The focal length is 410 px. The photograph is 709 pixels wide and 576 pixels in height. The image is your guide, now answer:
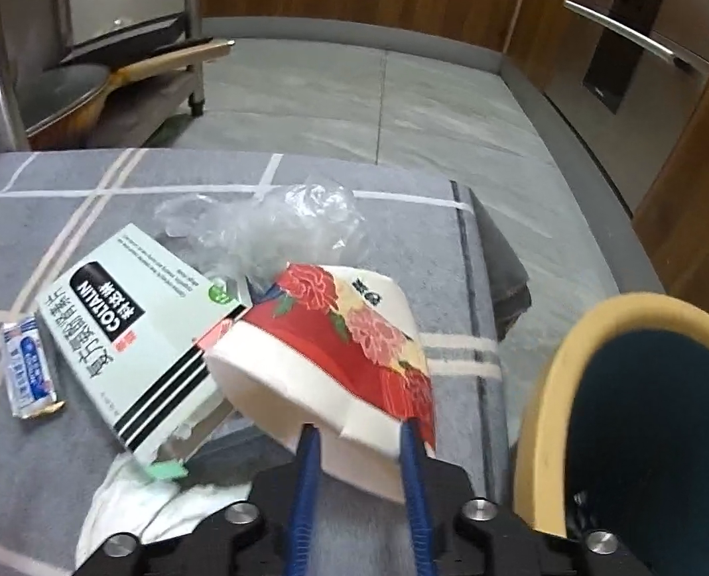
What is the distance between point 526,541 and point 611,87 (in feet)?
2.92

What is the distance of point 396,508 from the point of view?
14.0cm

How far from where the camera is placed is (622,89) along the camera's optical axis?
0.60 metres

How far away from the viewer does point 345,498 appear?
0.14 m

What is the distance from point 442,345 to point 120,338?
0.482ft

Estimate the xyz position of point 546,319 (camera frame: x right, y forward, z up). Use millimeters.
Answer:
(275, 540, -41)

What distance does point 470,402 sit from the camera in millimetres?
174

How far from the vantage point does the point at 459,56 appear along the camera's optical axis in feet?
4.46

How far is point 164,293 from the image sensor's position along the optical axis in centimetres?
16.2

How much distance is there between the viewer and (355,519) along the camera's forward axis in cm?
13.6

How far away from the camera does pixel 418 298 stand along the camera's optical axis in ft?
0.70

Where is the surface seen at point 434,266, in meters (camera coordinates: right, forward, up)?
(0.045, 0.231, 0.013)

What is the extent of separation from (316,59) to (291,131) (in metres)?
0.58

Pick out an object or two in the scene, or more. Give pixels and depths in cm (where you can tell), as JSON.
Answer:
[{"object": "crushed paper cup", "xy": [335, 361], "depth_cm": 13.3}, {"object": "round bin", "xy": [561, 427], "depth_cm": 13.4}, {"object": "crumpled clear plastic bag", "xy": [269, 222]}, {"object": "pale green Coltalin box", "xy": [130, 348], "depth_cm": 14.4}, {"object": "white crumpled tissue", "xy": [136, 514], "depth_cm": 10.9}]

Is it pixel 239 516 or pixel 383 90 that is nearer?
pixel 239 516

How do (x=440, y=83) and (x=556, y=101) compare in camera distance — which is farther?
(x=440, y=83)

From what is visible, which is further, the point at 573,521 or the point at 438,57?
the point at 438,57

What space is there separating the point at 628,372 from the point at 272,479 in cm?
23.5
